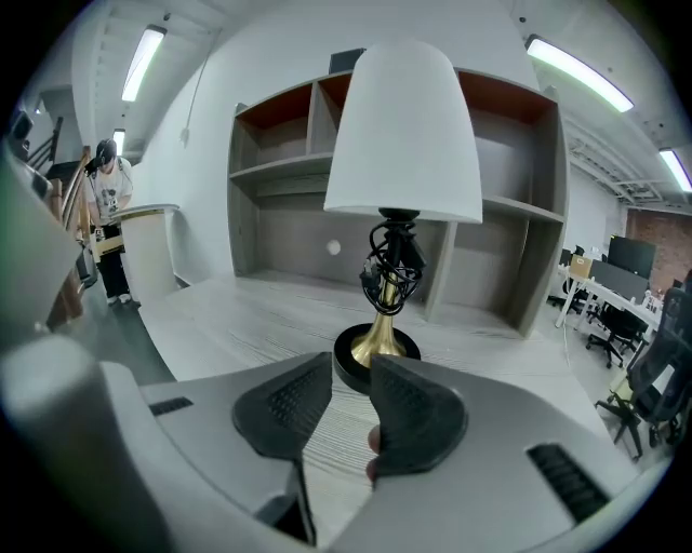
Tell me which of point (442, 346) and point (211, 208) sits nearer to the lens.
point (442, 346)
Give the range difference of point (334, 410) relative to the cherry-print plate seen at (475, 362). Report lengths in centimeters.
Not in frame
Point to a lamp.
(402, 142)
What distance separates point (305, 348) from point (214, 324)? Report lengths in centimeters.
20.1
